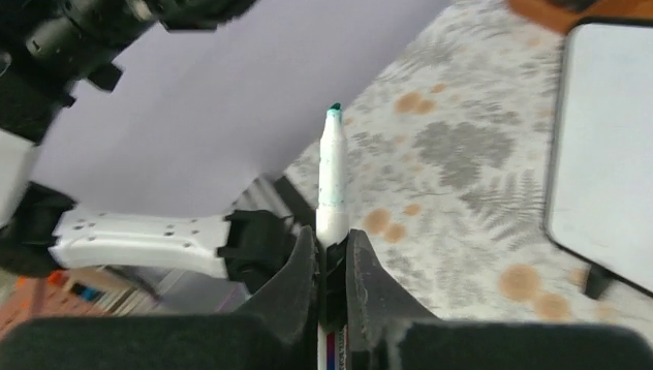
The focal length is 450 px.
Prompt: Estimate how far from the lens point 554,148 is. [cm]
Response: 38.5

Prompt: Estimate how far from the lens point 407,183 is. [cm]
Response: 61.5

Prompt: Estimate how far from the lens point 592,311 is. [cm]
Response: 39.0

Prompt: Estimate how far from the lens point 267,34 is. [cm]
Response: 74.9

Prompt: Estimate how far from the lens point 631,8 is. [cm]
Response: 53.6

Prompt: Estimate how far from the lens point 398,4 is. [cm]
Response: 82.5

